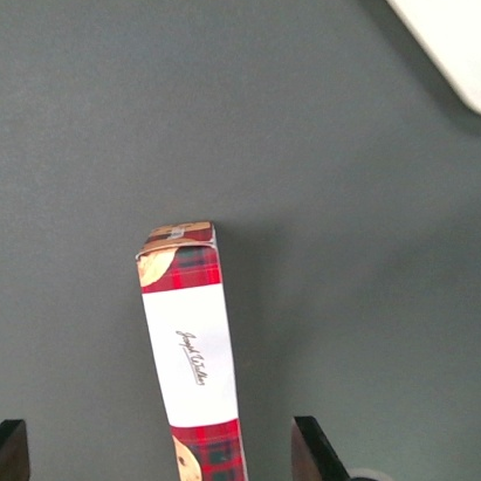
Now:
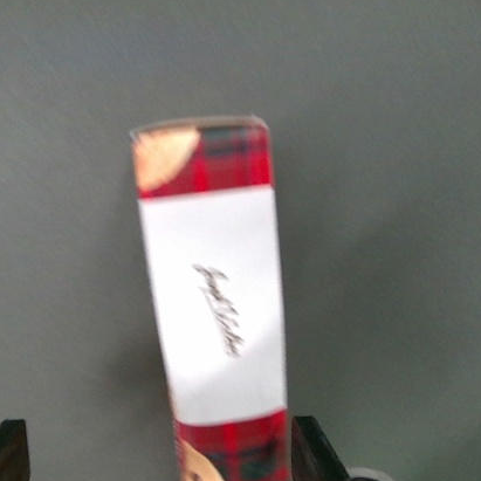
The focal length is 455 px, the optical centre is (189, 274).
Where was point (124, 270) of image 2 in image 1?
[132, 305]
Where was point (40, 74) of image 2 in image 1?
[71, 173]
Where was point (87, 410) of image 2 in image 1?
[107, 401]
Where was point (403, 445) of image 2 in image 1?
[345, 436]
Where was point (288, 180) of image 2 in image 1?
[250, 245]
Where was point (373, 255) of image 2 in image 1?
[316, 294]
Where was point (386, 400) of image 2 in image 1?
[331, 402]
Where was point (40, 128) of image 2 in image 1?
[72, 208]
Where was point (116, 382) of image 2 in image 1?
[127, 382]
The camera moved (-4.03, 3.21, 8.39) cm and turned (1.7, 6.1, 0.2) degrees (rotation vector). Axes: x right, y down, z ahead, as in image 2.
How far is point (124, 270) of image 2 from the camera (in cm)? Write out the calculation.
Same point in image 1: (132, 305)
Lens distortion: small
Without the rotation = (132, 305) rotated by (-1.7, -6.1, -0.2) degrees = (82, 320)
Parallax in y = 320 - 270 = 50 px
Pixels from centre = 320 - 274 = 46 px
Depth = (focal length · move down - pixels from centre · move ahead) / parallax = (455 · 3.21 - 46 · 8.39) / 50 = (1460.55 - 385.94) / 50 = 1074.61 / 50 = 21.5 cm
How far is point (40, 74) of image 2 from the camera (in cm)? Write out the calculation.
Same point in image 1: (71, 173)
Lens distortion: small
Without the rotation = (71, 173) rotated by (-1.7, -6.1, -0.2) degrees = (18, 184)
Parallax in y = 184 - 74 = 110 px
Pixels from centre = 184 - 274 = -90 px
Depth = (focal length · move down - pixels from centre · move ahead) / parallax = (455 · 3.21 - (-90) · 8.39) / 110 = (1460.55 - (-755.1)) / 110 = 2215.65 / 110 = 20.1 cm
